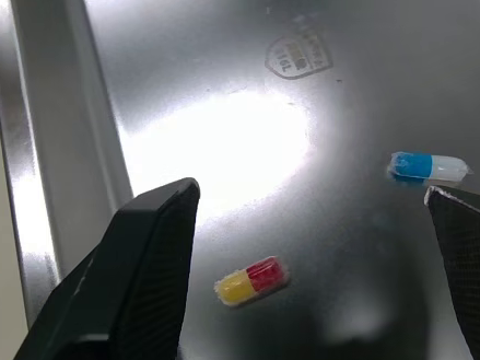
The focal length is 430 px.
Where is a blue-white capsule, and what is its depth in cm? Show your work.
Pixel: (431, 166)
Edges: (389, 164), (469, 170)
Size in pixels = sqrt((469 - 389)**2 + (170 - 164)**2) = 80 px
Physical size ~ 2.6 cm
Distance from the camera = focal length * physical size / size in pixels = 430 * 2.6 / 80 = 14.0 cm
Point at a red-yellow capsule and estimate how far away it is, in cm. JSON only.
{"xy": [250, 279], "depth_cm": 12.8}
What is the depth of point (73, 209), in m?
0.129
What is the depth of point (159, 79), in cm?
16.2
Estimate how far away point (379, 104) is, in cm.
15.4
